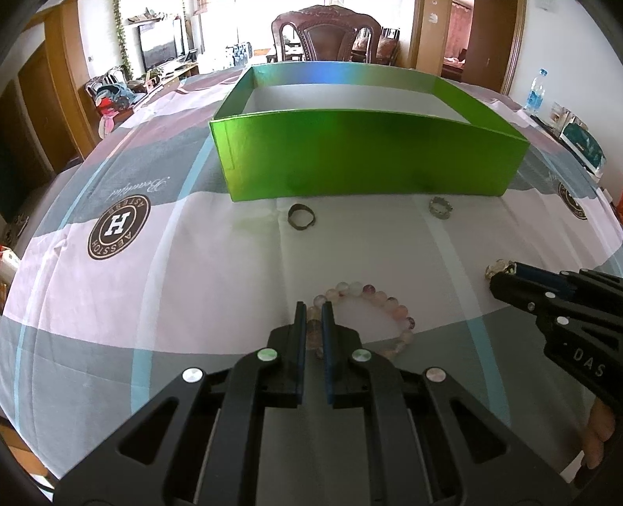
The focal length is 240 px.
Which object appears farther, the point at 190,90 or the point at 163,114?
the point at 190,90

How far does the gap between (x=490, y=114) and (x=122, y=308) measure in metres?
0.390

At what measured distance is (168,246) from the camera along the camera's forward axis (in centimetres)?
15.9

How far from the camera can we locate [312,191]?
7.20 inches

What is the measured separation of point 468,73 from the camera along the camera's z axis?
195.9 centimetres

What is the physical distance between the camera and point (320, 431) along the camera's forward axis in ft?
0.311

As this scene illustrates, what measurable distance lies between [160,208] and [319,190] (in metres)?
0.143

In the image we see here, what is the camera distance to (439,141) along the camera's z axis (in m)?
0.147

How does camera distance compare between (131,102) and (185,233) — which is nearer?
(185,233)

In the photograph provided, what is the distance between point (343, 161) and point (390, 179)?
0.044 metres

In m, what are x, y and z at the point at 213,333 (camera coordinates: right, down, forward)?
(-0.055, 0.046, 0.124)

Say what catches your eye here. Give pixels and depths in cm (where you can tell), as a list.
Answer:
- open green box [367,155]: 15.7 cm
- wooden chair [326,33]
- brooch [494,268]
- pastel bead bracelet [374,296]

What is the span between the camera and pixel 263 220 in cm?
17.4

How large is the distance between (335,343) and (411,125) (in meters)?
0.143

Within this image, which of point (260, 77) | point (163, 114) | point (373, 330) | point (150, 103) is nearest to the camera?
point (373, 330)

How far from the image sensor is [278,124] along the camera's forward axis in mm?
134

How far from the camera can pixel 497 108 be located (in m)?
0.436

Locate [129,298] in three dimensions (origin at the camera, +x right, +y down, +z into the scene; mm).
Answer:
(-129, 33, 134)
